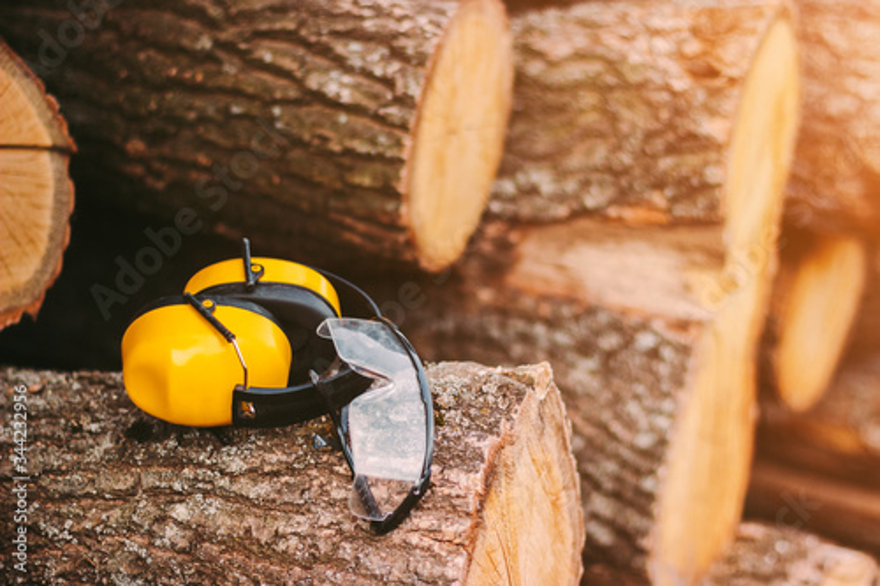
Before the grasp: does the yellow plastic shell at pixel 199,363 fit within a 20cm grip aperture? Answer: Yep.
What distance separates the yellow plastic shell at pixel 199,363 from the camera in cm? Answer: 57.5cm.
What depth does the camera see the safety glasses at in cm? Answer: 57.9cm.
